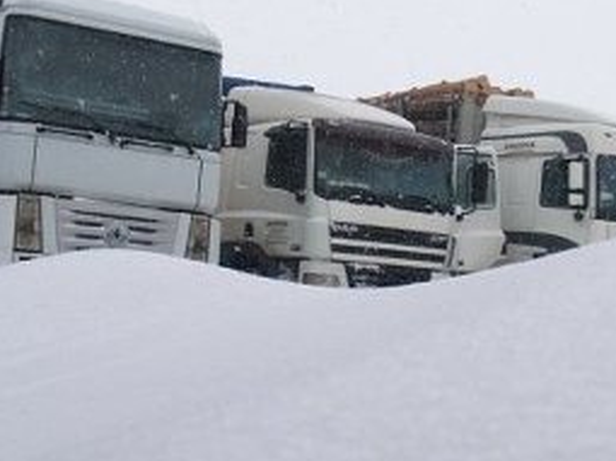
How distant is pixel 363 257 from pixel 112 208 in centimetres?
264

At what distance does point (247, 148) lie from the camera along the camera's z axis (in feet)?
33.6

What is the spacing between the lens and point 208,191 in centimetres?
876

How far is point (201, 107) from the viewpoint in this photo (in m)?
8.70

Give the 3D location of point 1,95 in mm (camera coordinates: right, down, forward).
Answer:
(-2378, -1055, 7969)

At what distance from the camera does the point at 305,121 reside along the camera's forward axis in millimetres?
9748

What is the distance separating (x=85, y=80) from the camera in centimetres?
822

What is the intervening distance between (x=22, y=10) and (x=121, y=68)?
88 cm

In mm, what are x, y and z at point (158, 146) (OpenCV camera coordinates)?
(-1243, -707, 8471)

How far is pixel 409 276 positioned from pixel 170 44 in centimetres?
348

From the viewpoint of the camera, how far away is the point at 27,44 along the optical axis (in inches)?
318

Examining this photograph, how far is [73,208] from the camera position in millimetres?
8140

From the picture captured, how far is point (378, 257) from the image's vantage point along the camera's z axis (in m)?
9.91

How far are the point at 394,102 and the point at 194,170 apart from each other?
5.77 metres

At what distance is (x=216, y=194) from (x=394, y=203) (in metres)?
2.14

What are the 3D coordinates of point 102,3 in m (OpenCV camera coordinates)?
(-1.71, -1.90, 8.49)

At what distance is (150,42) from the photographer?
8451 millimetres

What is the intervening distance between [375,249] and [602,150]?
306 centimetres
